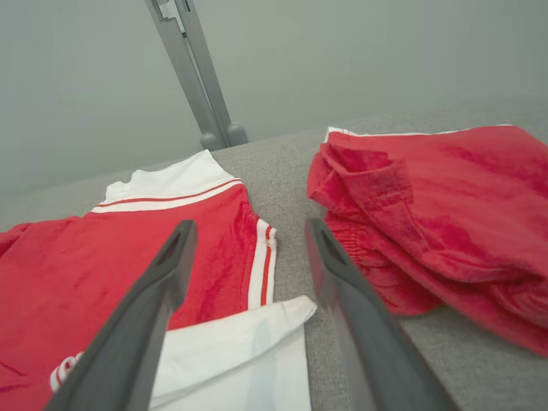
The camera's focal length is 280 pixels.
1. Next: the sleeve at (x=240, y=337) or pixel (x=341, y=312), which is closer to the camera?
Pixel (x=341, y=312) is closest.
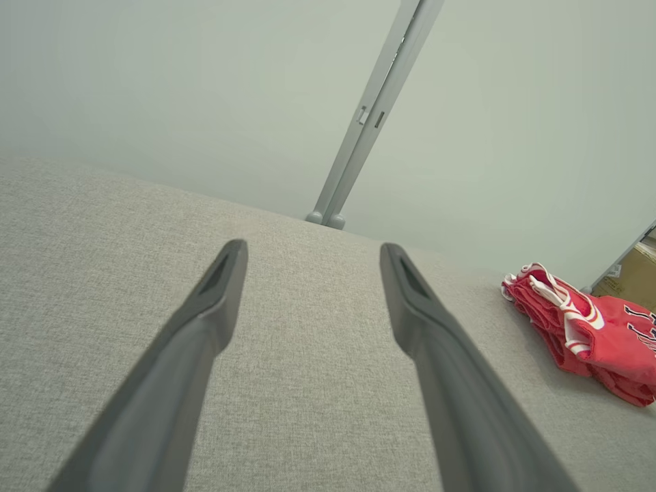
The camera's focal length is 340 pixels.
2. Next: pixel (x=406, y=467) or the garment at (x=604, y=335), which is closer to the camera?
Pixel (x=406, y=467) is closest.
